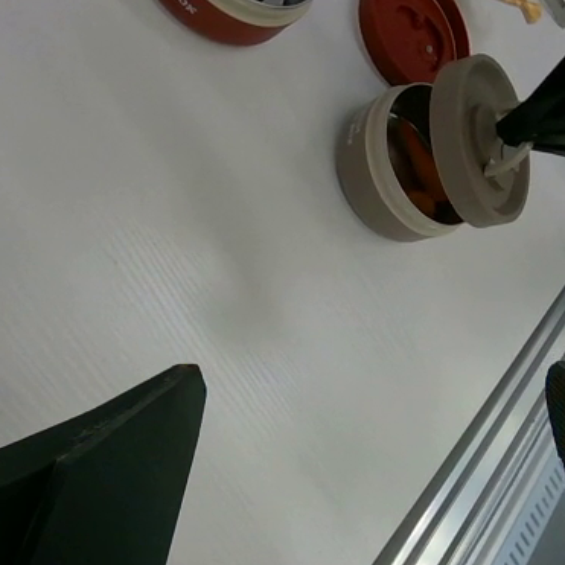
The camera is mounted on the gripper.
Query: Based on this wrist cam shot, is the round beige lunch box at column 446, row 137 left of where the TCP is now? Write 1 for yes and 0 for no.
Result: 0
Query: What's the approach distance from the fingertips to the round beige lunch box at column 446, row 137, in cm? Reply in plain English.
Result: Measured along the approach axis, the fingertips are short of the round beige lunch box at column 446, row 137 by 24 centimeters.
